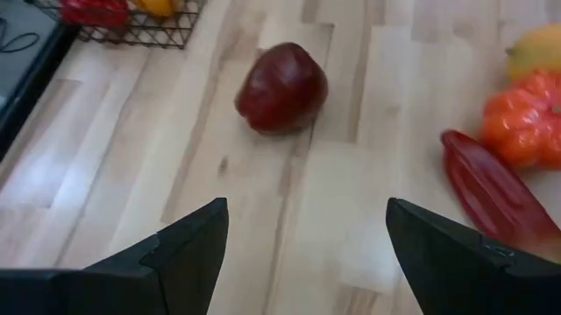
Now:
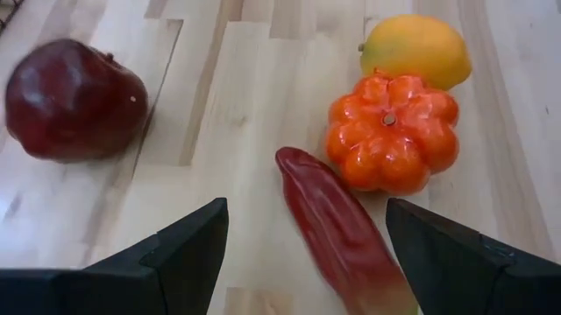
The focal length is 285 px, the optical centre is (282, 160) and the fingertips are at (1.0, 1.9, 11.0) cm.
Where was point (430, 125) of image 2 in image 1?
out of view
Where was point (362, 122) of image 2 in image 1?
[528, 111]
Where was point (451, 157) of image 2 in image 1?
out of view
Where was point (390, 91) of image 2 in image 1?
[558, 87]
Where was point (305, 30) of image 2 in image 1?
[443, 34]
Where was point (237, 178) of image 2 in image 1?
[396, 154]
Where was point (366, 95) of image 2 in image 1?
[532, 90]
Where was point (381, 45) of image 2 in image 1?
[534, 49]
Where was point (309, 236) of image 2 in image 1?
[466, 200]
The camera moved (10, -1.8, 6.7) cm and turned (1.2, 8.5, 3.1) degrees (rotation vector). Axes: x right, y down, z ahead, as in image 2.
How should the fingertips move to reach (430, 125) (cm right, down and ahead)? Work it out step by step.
Same point in image 1: out of view, so can't triangulate
Depth: about 15.2 cm
Right of the camera = (x - centre x) * depth / focal length = (430 - 282) * 15.2 / 285 = 7.9 cm
Down from the camera = (y - centre y) * depth / focal length = (125 - 160) * 15.2 / 285 = -1.9 cm
Offset = (right, down, depth) - fingertips = (7.9, -1.9, 15.2) - (1.0, 1.9, 11.0) = (6.9, -3.8, 4.2) cm
If I closed now, would that point be between the fingertips? no
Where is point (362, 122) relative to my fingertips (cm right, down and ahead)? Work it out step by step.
Same point in image 1: (528, 111)
Lens distortion: small
With the camera's turn undone = (528, 111) rotated by (-1.2, -8.5, -3.1) degrees = (459, 111)
Disparity in x = 459 - 362 = 97 px
Pixels from centre = 459 - 282 = 177 px
Depth = (focal length * move right - pixels from centre * move ahead) / disparity = (285 * 10 - 177 * 6.7) / 97 = (2850 - 1185.9) / 97 = 1664.1 / 97 = 17.2 cm
Right of the camera = (x - centre x) * depth / focal length = (362 - 282) * 17.2 / 285 = 4.8 cm
Down from the camera = (y - centre y) * depth / focal length = (122 - 160) * 17.2 / 285 = -2.3 cm
Offset = (right, down, depth) - fingertips = (4.8, -2.3, 17.2) - (1.0, 1.9, 11.0) = (3.8, -4.2, 6.2) cm
If I closed now, would that point be between the fingertips? no
